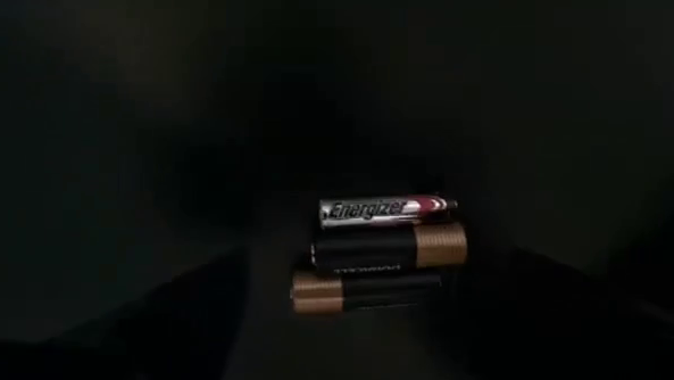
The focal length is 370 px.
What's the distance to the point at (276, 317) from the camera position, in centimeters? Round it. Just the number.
14

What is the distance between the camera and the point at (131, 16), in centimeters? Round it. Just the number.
11

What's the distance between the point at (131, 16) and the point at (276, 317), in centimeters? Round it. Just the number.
11

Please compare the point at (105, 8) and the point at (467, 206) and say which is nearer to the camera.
point at (105, 8)

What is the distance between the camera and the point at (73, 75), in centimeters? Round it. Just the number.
11

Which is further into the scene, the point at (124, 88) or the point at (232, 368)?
point at (232, 368)

